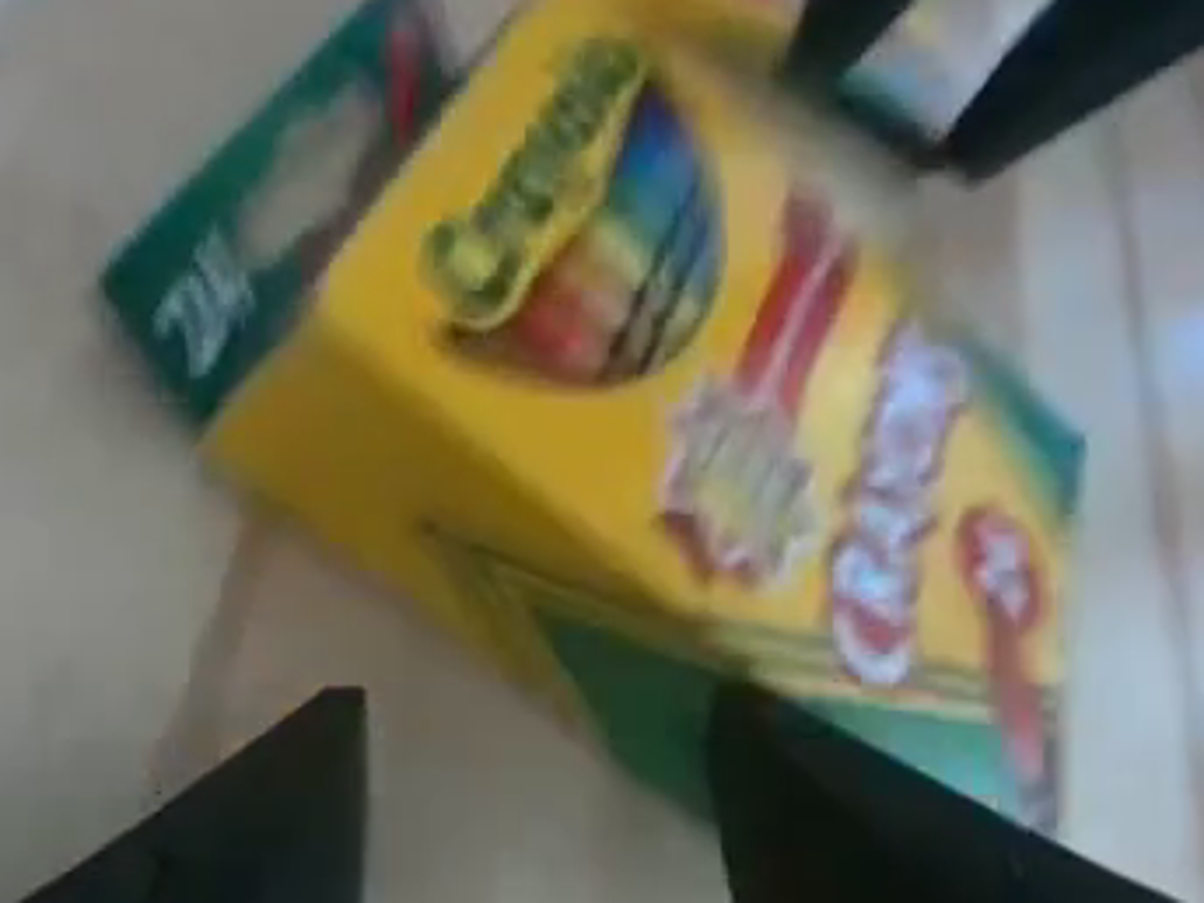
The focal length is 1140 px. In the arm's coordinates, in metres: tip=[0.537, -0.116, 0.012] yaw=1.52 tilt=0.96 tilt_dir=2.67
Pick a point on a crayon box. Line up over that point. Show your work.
Crayon box: pixel (666, 456)
Spot straight below the gripper: (480, 770)
Error right in the image ≈ 0.004 m
Error up in the image ≈ 0.024 m
Image right, in the arm's axes = (cos(yaw), sin(yaw)) = (cos(1.52), sin(1.52)) = (0.051, 0.999)
Image up, in the arm's axes = (-sin(yaw), cos(yaw)) = (-0.999, 0.051)
Move = error right × image right + error up × image up = 0.004 × (0.051, 0.999) + 0.024 × (-0.999, 0.051) = (-0.024, 0.005) m
New position = tip + move = (0.537, -0.116) + (-0.024, 0.005) = (0.513, -0.111) m
Length of the move = √((-0.024)² + 0.005²) = 0.025 m
Lined up before moving (within 0.02 m)? 0.025 ≥ 0.02, so no
